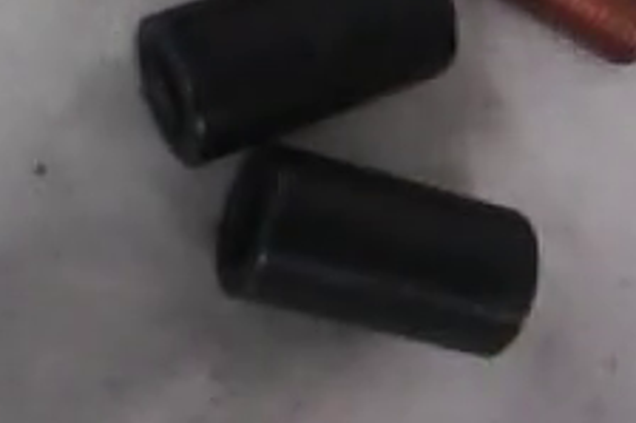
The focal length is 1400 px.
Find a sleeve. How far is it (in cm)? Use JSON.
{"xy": [379, 245], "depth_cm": 15.3}
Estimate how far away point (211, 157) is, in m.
0.151
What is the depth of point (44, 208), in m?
0.152
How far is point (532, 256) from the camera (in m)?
0.160
